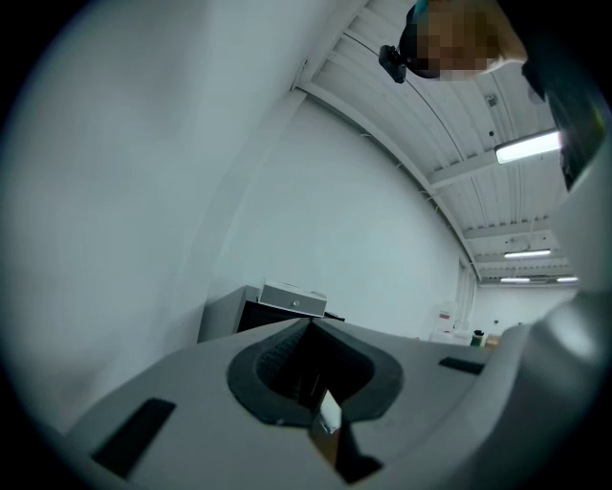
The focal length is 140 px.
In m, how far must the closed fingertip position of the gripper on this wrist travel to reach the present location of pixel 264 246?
0.73

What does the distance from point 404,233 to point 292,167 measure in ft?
4.30

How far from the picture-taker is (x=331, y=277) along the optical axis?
0.96 metres

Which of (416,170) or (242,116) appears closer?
(242,116)

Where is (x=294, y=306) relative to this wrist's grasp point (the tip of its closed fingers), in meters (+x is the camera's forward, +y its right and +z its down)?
(0.375, -0.053, 0.163)

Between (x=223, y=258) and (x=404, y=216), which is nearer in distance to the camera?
(x=223, y=258)

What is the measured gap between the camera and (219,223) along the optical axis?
2.174 feet

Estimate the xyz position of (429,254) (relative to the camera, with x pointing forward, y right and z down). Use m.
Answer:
(1.629, 1.687, 0.119)

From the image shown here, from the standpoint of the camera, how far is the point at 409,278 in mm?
1364

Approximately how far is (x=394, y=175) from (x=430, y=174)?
0.74 meters

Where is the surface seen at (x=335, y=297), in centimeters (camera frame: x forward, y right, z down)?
(95.9, 19.7, 36.0)

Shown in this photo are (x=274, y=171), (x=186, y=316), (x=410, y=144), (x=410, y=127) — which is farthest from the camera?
(x=410, y=144)

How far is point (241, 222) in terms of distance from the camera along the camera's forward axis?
2.441 ft

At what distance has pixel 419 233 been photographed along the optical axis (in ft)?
5.02

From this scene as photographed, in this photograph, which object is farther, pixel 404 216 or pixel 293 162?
pixel 404 216

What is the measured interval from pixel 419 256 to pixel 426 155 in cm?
129.2

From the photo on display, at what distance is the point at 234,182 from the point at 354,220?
86.6 cm

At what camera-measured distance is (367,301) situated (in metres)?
1.08

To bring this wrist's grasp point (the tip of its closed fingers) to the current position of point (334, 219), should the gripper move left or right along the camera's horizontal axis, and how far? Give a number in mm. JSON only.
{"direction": "right", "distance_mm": 187}

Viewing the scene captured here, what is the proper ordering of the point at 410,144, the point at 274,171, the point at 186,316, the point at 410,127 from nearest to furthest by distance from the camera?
the point at 186,316
the point at 274,171
the point at 410,127
the point at 410,144

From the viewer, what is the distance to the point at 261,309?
1.476 ft

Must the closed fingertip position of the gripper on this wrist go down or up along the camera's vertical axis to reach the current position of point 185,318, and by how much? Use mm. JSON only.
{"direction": "down", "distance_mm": 297}

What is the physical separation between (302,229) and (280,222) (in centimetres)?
14.5

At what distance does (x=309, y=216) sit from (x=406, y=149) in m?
1.62

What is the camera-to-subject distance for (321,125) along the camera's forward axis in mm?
1055

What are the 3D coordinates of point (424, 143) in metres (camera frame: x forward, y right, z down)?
(1.203, 1.380, -1.206)

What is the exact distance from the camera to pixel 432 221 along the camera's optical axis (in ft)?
5.76
